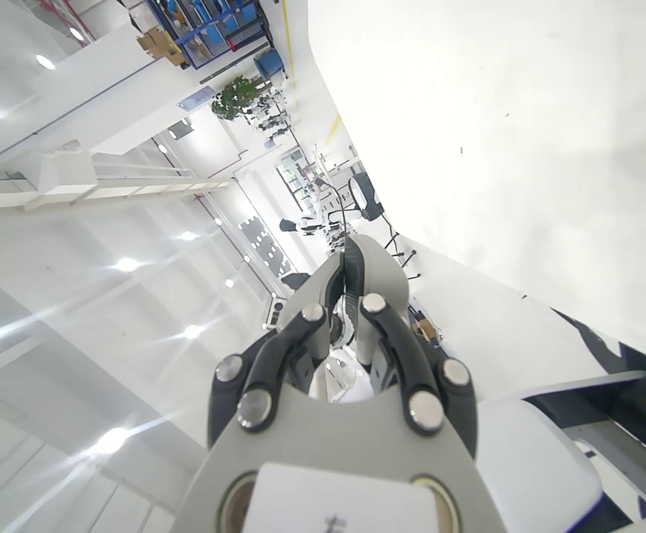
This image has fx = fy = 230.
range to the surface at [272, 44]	4141 millimeters
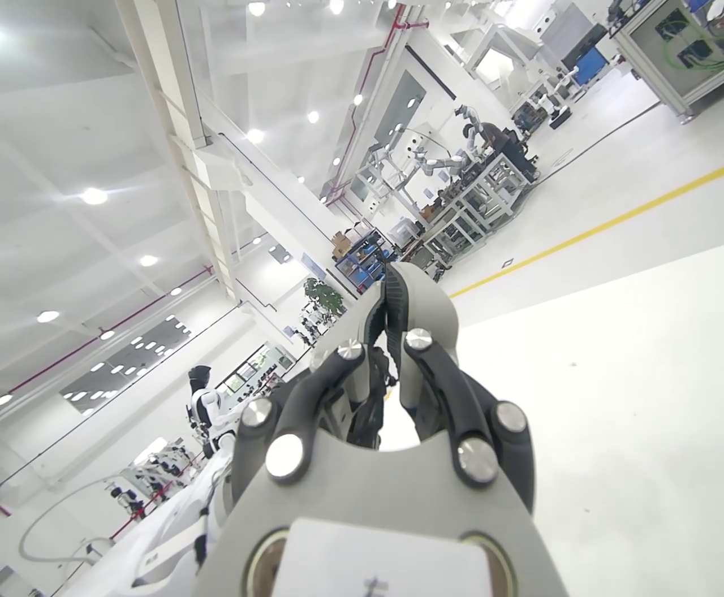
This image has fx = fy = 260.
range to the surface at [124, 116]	3753 millimeters
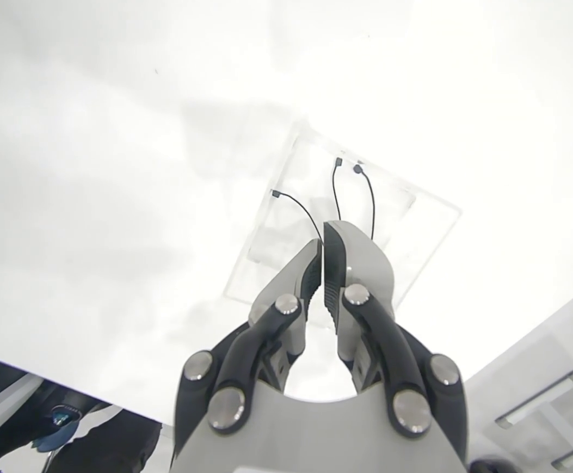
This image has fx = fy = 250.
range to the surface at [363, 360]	77 millimeters
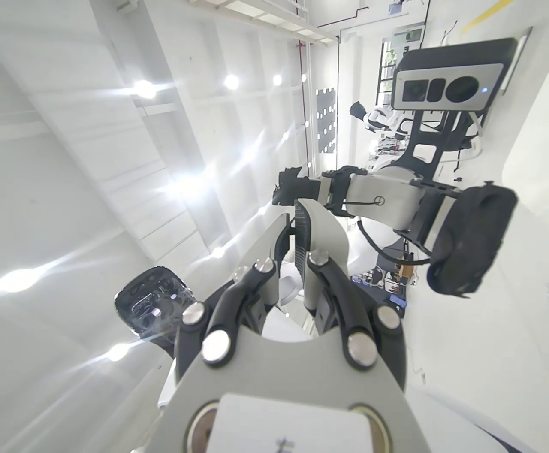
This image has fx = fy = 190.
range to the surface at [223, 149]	3709 millimeters
